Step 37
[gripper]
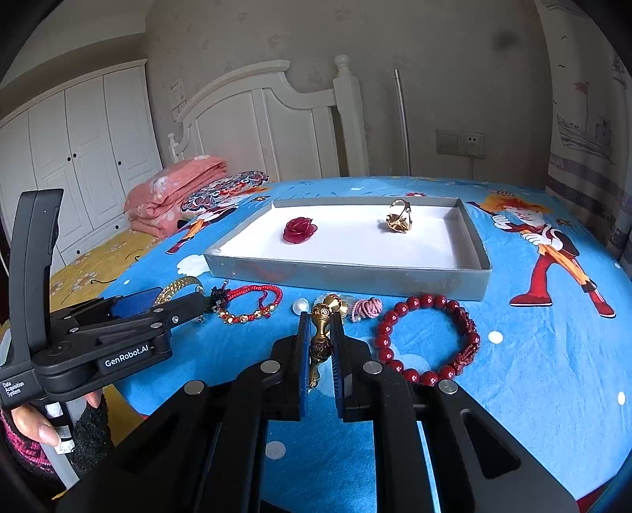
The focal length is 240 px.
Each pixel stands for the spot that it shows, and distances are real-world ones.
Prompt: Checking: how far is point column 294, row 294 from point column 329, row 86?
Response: 90.8 centimetres.

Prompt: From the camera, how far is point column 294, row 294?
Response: 22.7 centimetres.

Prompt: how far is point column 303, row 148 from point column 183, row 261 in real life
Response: 79.2 centimetres.

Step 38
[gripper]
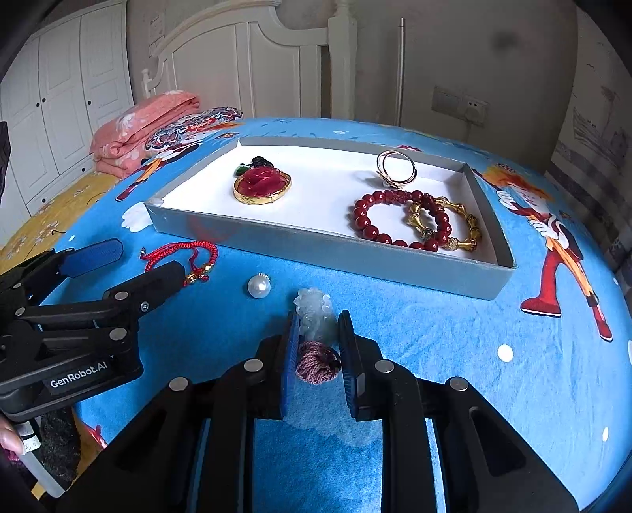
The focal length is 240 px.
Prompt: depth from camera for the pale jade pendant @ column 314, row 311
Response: 12.4 centimetres.

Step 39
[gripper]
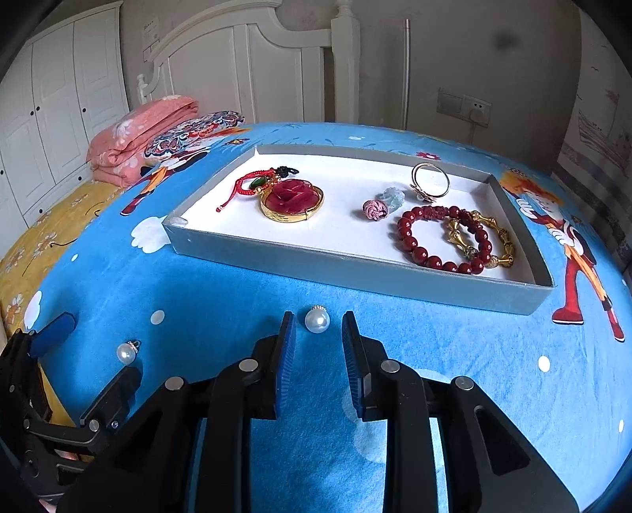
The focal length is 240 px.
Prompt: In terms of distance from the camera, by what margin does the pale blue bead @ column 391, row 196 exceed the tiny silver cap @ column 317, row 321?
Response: 7.8 centimetres.

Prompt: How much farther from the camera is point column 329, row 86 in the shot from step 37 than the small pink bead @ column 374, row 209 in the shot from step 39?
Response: 59.0 centimetres.

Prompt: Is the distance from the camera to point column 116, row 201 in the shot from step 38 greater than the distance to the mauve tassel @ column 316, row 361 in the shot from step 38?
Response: Yes.

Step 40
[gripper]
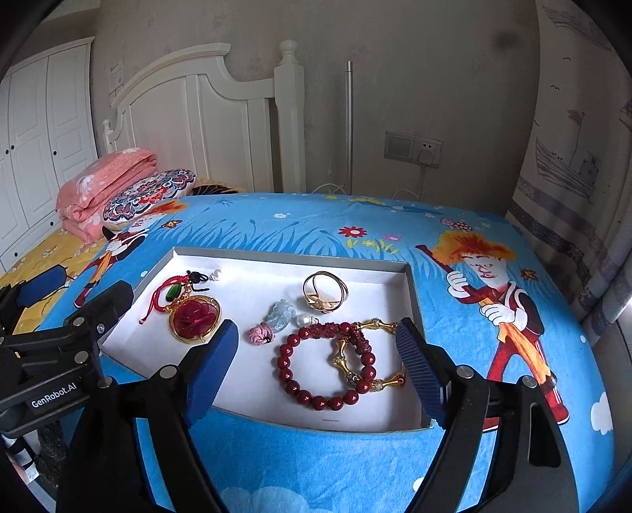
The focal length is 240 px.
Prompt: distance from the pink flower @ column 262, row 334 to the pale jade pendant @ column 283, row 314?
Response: 2.9 centimetres.

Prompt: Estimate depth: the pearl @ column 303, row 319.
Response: 21.9 centimetres.

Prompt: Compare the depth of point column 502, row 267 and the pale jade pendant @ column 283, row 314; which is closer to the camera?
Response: The pale jade pendant @ column 283, row 314.

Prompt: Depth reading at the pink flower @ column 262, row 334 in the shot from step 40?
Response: 19.8 centimetres.

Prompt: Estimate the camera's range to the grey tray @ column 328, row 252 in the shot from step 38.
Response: 14.8 centimetres.

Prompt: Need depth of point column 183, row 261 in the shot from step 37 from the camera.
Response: 33.5 centimetres.

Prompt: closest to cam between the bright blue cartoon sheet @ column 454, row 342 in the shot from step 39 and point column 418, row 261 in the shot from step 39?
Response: The bright blue cartoon sheet @ column 454, row 342 in the shot from step 39.

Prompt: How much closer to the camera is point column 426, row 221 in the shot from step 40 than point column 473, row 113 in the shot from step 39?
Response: 15.0 centimetres.

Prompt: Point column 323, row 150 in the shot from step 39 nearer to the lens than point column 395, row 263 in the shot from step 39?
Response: No.

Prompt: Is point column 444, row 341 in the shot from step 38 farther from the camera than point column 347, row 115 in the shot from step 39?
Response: No.

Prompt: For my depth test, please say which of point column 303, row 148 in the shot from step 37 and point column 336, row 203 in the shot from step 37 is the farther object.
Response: Point column 303, row 148 in the shot from step 37.

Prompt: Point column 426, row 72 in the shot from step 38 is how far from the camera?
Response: 52.9 centimetres.

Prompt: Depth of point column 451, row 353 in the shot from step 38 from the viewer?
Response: 11.5 centimetres.

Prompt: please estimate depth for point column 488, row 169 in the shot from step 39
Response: 30.7 centimetres.

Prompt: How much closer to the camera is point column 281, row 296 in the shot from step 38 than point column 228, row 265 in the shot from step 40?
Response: 12.9 centimetres.

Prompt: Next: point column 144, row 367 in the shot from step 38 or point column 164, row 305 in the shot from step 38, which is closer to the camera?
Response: Point column 144, row 367 in the shot from step 38.

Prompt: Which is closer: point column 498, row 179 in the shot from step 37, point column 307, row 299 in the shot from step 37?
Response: Point column 307, row 299 in the shot from step 37.

